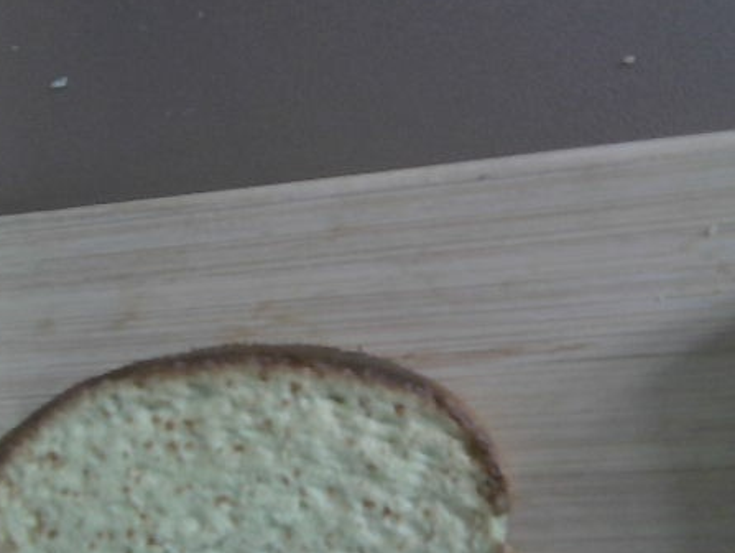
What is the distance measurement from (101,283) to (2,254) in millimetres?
25

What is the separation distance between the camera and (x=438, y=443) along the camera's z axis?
0.453 ft

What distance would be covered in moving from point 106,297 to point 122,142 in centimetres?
4.1

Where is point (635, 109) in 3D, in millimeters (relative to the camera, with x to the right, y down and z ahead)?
(58, -36, 165)

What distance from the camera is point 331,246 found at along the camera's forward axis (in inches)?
6.28

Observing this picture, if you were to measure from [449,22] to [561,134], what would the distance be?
36 mm

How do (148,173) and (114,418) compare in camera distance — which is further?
(148,173)

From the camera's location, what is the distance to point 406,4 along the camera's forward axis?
0.174 metres

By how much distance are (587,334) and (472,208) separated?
0.034 meters

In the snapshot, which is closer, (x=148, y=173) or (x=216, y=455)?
(x=216, y=455)

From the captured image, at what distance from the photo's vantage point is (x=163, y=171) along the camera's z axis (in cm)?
18.4

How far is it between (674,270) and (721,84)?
4.5cm

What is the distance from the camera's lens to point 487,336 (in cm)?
15.4

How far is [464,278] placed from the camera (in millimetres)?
155

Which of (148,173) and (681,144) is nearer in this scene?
(681,144)

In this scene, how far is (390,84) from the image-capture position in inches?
6.87

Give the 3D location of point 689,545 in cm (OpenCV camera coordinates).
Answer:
(6.3, 5.3, 14.7)

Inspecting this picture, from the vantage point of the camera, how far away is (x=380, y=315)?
158 mm

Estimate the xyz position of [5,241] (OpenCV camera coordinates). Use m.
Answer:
(-0.081, -0.008, 0.172)

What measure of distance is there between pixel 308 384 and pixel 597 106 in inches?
3.44

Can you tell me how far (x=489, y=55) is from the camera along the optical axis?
171 mm
